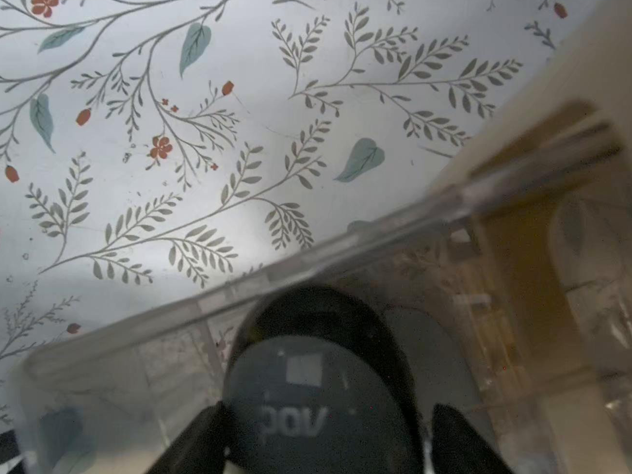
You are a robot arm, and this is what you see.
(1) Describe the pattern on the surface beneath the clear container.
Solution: It has a botanical print of leafy sprigs, small flowers and buds on a pale background.
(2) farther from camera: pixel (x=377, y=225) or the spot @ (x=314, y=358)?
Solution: pixel (x=377, y=225)
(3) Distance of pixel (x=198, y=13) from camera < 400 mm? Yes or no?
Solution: yes
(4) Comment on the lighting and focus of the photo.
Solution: Dim and uneven, with the foreground blurry.
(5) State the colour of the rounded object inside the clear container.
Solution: It is dark grey and black.
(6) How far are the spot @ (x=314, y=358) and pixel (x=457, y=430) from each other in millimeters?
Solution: 41
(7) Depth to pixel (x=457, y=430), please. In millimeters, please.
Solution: 82
